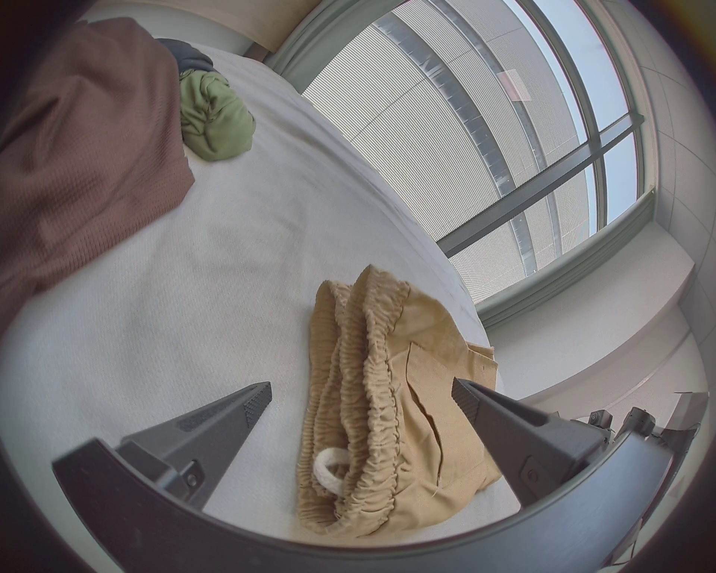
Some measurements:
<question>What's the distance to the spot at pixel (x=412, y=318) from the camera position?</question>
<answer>13.7 cm</answer>
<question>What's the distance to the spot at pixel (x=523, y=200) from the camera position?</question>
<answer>100.2 cm</answer>
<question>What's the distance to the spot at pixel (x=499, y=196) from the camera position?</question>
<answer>110.4 cm</answer>
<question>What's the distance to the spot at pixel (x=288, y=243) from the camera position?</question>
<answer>15.8 cm</answer>
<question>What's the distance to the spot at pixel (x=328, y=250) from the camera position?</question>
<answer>19.7 cm</answer>
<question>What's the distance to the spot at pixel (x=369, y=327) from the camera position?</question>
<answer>10.3 cm</answer>
